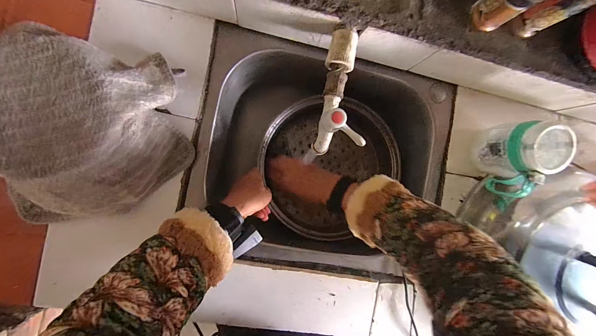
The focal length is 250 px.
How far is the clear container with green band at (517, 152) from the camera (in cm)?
39.9
